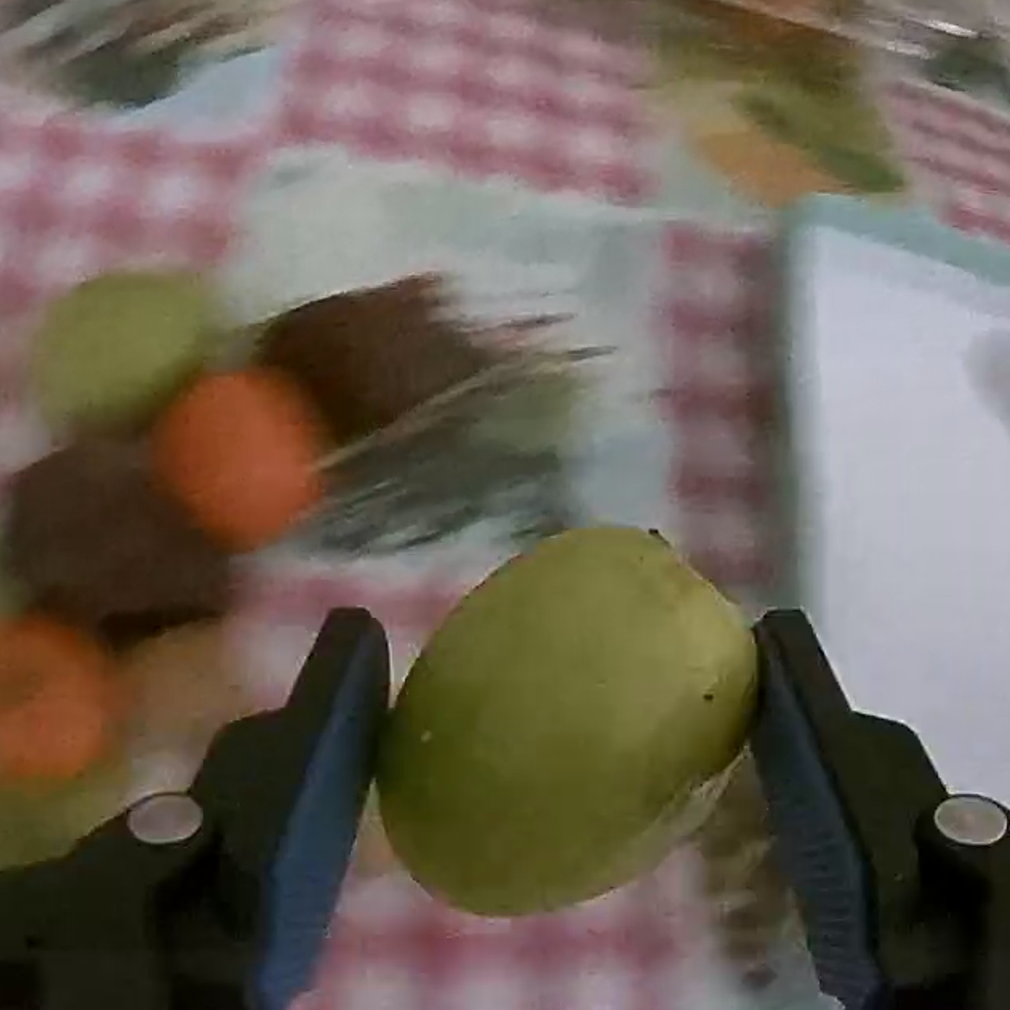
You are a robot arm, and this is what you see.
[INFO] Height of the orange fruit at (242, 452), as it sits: 3.2 cm
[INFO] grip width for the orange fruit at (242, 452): 3.8 cm
